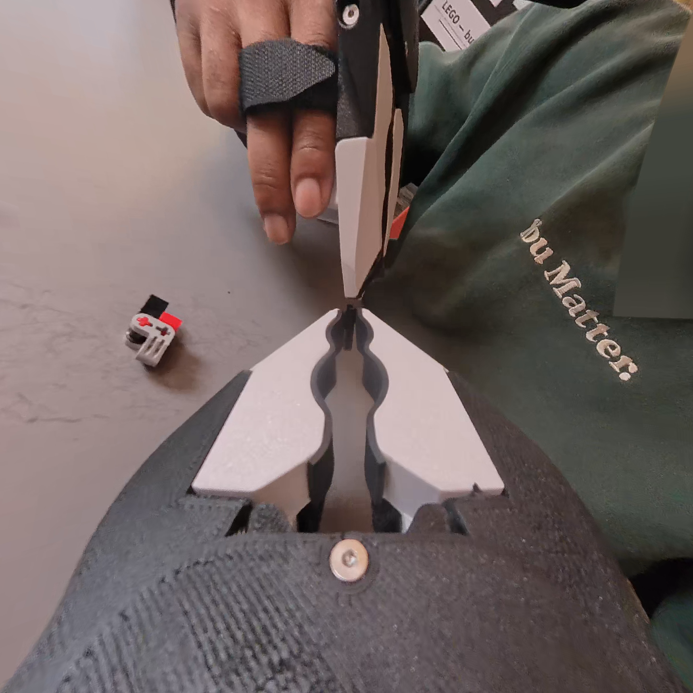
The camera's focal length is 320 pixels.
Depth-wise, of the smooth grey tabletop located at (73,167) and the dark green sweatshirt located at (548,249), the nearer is the smooth grey tabletop.
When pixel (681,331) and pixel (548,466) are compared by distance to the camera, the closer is pixel (548,466).
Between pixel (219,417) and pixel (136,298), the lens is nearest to pixel (219,417).
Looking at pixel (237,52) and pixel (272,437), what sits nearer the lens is pixel (272,437).
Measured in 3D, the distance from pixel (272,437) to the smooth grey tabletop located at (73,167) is 18 centimetres.
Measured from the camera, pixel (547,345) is 22 centimetres away.
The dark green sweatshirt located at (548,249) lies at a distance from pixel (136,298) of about 26 centimetres.
